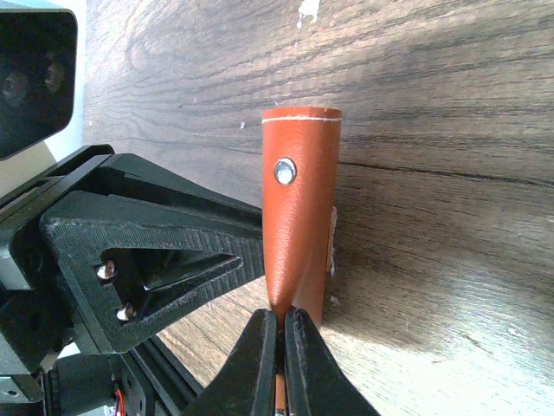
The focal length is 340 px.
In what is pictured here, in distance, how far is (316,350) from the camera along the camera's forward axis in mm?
68

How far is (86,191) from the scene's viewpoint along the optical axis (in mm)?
133

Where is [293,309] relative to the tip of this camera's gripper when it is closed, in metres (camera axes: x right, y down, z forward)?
(0.003, -0.007, -0.005)

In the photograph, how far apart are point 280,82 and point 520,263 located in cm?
14.1

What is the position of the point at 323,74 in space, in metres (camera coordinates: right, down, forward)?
(0.023, -0.065, 0.164)

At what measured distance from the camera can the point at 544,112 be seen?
0.10 metres

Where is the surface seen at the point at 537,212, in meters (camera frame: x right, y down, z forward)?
(0.079, 0.001, 0.101)

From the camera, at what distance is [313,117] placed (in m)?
0.08

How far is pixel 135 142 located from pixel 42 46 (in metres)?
0.27

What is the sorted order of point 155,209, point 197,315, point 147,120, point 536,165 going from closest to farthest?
point 536,165 → point 155,209 → point 197,315 → point 147,120

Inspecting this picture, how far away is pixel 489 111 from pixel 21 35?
146 millimetres

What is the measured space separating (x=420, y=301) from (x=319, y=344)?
0.244ft

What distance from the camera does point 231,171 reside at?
224 mm

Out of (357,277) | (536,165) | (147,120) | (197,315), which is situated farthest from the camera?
(147,120)

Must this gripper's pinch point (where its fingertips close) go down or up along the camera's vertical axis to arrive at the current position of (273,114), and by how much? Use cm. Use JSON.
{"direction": "up", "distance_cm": 5.7}

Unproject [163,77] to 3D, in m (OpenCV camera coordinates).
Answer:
(-0.102, -0.118, 0.305)

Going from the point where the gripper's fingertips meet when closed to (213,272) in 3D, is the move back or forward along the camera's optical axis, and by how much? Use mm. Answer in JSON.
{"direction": "forward", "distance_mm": 41}

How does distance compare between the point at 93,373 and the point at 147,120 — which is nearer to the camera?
the point at 147,120

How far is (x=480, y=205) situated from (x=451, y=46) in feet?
0.19

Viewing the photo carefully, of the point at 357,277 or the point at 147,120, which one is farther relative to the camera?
the point at 147,120

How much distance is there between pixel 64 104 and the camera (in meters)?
0.13

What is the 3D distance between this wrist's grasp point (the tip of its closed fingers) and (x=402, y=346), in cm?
6.6

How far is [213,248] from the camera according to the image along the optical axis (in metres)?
0.12

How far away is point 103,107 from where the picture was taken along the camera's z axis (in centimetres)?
45.3

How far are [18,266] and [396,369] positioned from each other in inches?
5.48

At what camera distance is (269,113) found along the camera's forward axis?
0.09 meters

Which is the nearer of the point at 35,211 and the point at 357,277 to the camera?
the point at 35,211
